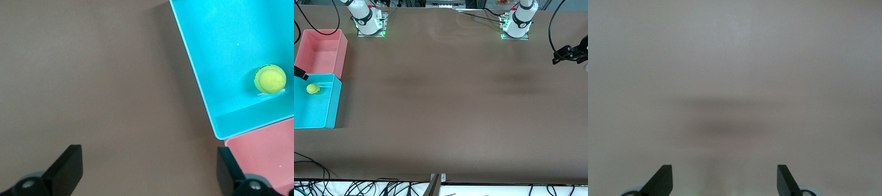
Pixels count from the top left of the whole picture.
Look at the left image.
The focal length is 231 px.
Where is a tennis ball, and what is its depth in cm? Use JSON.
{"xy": [269, 80], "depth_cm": 49.0}
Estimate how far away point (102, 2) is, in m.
0.527
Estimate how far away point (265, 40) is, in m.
0.537
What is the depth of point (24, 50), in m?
0.544
